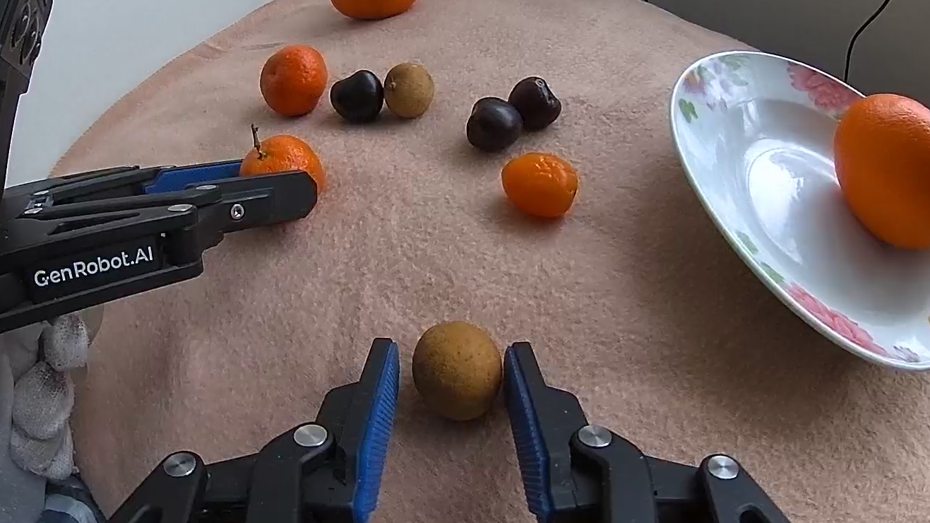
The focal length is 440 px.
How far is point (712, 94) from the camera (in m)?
0.16
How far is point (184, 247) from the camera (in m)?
0.10
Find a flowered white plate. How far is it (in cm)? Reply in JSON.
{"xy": [790, 194], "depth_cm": 14.9}
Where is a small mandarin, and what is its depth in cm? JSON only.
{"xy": [539, 184], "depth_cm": 15.2}
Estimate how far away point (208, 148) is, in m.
0.22
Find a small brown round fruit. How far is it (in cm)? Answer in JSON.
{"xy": [458, 370], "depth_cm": 10.6}
